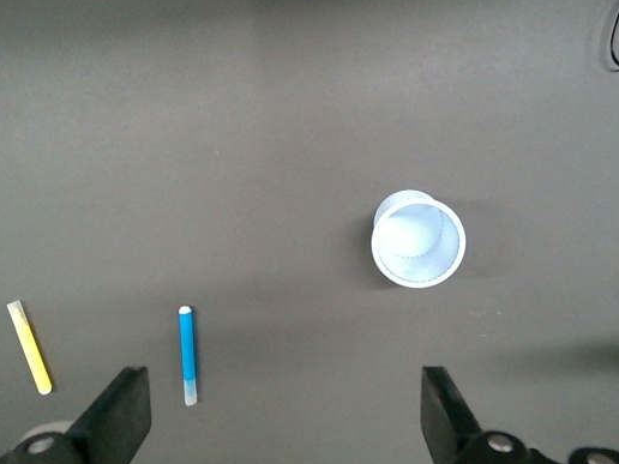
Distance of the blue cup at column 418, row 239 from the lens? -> Somewhere near 21.5 in.
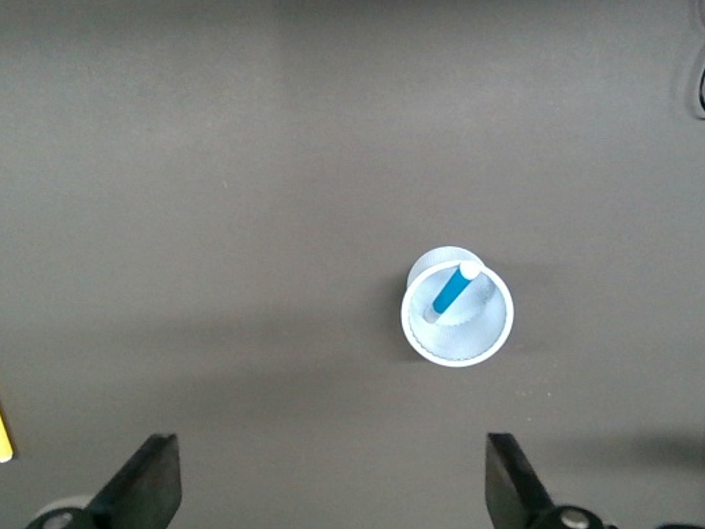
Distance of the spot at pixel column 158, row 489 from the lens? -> Somewhere near 5.4 in.
